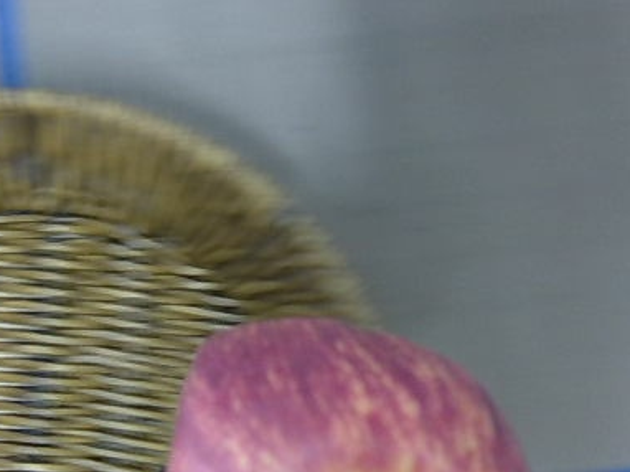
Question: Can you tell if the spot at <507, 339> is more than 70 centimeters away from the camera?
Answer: no

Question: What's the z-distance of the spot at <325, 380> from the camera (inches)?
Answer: It's roughly 4.9 inches from the lens.

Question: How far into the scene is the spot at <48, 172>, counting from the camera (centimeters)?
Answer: Maybe 25.4 centimeters.

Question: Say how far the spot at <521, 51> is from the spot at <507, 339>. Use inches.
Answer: Around 4.1 inches, point to point.

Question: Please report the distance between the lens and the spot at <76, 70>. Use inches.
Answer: I'd say 10.8 inches.

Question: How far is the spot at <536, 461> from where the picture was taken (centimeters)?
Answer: Depth: 28.8 centimeters.

